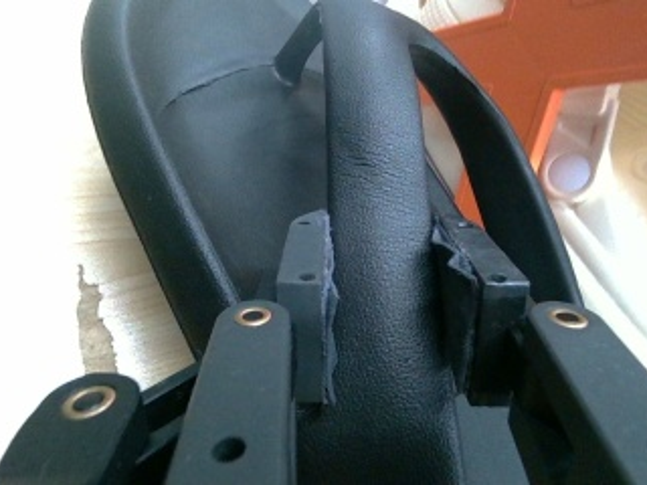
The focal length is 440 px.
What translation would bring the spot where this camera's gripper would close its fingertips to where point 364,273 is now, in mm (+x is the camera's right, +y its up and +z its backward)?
(-5, 0, 17)

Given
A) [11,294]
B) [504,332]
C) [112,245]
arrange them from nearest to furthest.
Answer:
[504,332], [11,294], [112,245]

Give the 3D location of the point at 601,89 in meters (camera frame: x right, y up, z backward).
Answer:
(0.105, 0.058, -0.162)

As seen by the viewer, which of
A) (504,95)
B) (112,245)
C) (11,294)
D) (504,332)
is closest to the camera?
(504,332)

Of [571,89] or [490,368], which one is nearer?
[490,368]

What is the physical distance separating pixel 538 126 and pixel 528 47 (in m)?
0.03

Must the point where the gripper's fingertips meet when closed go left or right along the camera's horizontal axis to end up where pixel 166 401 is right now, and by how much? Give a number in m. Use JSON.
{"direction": "left", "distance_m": 0.039}

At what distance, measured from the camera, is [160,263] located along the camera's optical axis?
0.321 ft

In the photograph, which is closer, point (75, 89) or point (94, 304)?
point (94, 304)

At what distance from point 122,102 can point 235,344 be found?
6.9 cm

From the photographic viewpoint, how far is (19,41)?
16.7cm

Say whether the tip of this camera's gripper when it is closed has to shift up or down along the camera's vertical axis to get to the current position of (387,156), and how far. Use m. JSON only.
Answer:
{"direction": "up", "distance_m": 0.027}

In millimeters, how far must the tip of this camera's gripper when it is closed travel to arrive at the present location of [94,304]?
90

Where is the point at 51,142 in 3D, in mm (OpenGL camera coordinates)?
(-95, 35, -155)

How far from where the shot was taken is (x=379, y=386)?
8.8 cm

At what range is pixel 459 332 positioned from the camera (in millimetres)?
84

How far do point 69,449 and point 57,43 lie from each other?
7.00 inches

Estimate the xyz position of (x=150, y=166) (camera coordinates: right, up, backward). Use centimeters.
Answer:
(-3.9, 1.7, -9.9)

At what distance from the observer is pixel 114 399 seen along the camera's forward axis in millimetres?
60

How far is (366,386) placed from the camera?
0.09 meters

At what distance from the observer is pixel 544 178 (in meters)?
0.18

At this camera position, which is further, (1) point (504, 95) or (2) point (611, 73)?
(1) point (504, 95)

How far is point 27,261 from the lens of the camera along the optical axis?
0.13m

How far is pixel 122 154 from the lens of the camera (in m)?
0.10

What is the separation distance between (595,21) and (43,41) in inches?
7.92

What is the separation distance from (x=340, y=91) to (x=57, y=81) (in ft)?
0.39

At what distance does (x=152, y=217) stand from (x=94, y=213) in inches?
2.61
